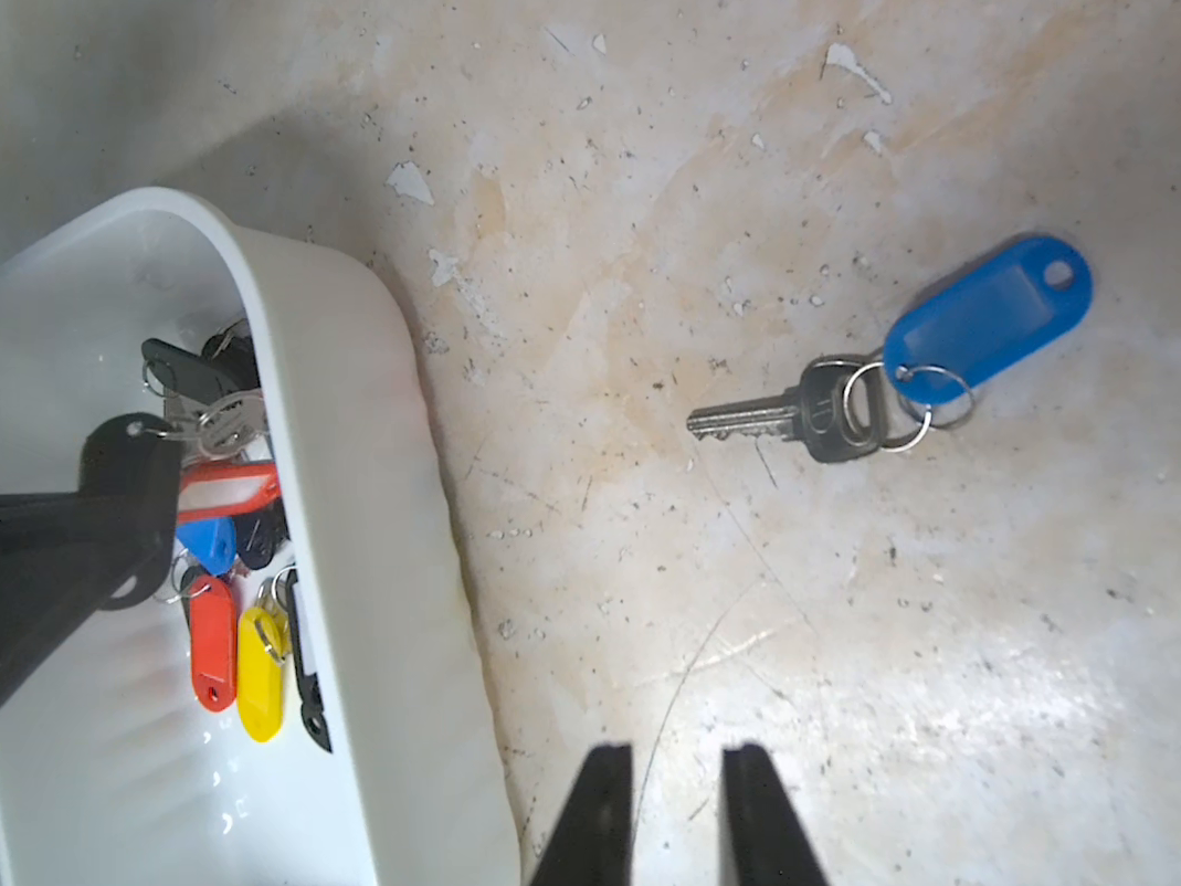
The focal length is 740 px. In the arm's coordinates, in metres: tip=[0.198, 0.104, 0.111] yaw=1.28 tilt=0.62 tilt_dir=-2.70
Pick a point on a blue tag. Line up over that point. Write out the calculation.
Blue tag: at (1014, 304)
Spot straight below the gripper: (824, 572)
Gap right in the image ~ 0.043 m
Gap up in the image ~ 0.063 m
Image right, in the arm's axes = (cos(yaw), sin(yaw)) = (cos(1.28), sin(1.28)) = (0.287, 0.958)
Image up, in the arm's axes = (-sin(yaw), cos(yaw)) = (-0.958, 0.287)
Move = gap right * image right + gap up * image up = 0.043 * (0.287, 0.958) + 0.063 * (-0.958, 0.287) = (-0.048, 0.059) m
New position = tip + move = (0.198, 0.104) + (-0.048, 0.059) = (0.150, 0.163) m
Distance to move = sqrt((-0.048)**2 + 0.059**2) = 0.076 m
Lined up before moving (within 0.02 m)? 0.076 >= 0.02, so no
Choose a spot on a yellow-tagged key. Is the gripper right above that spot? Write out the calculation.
Yellow-tagged key: at (263, 625)
Spot straight below the gripper: (824, 572)
Gap right in the image ~ -0.192 m
Gap up in the image ~ -0.039 m
Image right, in the arm's axes = (cos(yaw), sin(yaw)) = (cos(1.28), sin(1.28)) = (0.287, 0.958)
Image up, in the arm's axes = (-sin(yaw), cos(yaw)) = (-0.958, 0.287)
Move = gap right * image right + gap up * image up = -0.192 * (0.287, 0.958) + (-0.039) * (-0.958, 0.287) = (-0.018, -0.195) m
New position = tip + move = (0.198, 0.104) + (-0.018, -0.195) = (0.180, -0.091) m
Distance to move = sqrt((-0.018)**2 + (-0.195)**2) = 0.196 m
Lined up (within 0.02 m)? 0.196 >= 0.02, so no
